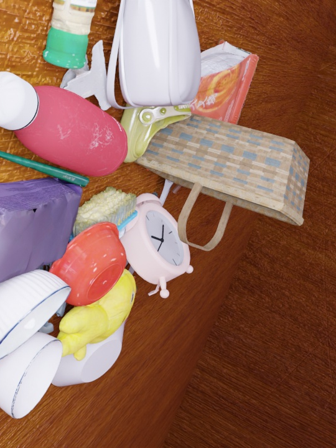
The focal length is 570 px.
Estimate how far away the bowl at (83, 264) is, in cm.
74.2
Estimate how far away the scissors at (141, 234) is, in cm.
104.6
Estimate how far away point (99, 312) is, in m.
0.83
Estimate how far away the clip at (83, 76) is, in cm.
62.1
